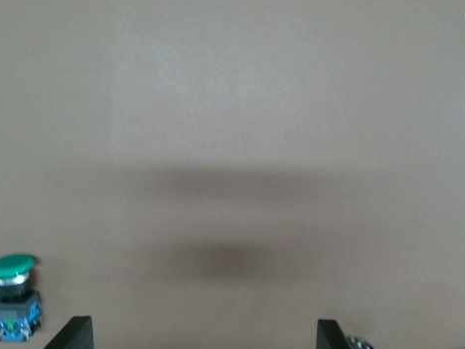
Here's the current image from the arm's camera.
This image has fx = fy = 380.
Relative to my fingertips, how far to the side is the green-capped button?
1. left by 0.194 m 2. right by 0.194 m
1. left by 0.194 m
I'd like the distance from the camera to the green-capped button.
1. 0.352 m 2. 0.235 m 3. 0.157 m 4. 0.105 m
1. 0.352 m
